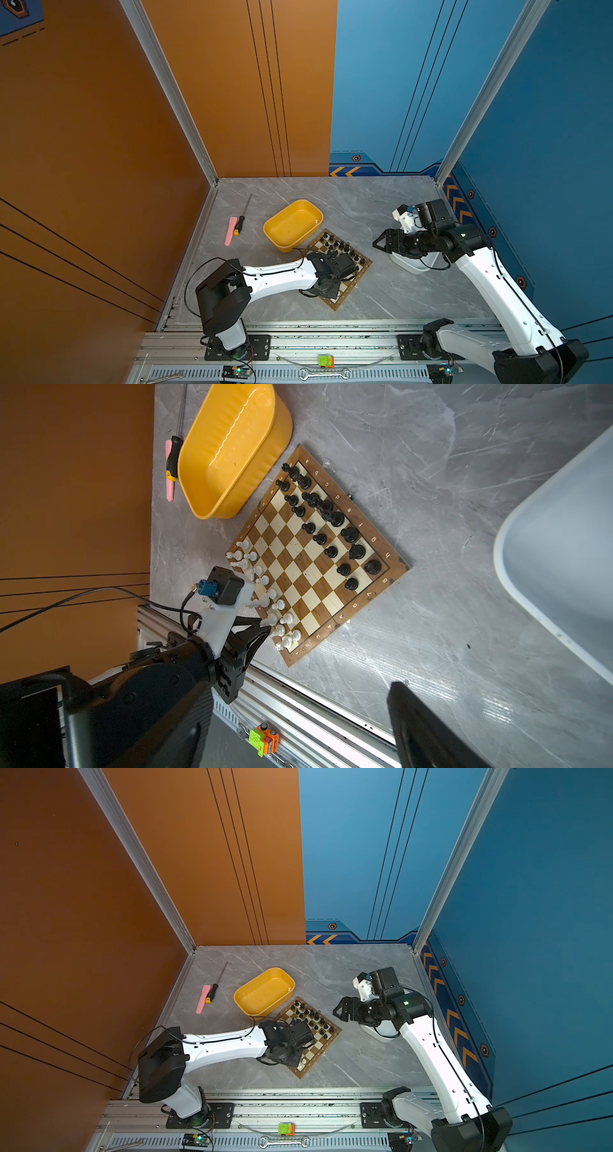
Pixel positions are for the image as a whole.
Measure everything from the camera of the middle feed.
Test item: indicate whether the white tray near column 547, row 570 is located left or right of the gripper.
right

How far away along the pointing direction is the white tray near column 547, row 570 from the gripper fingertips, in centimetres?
11.7

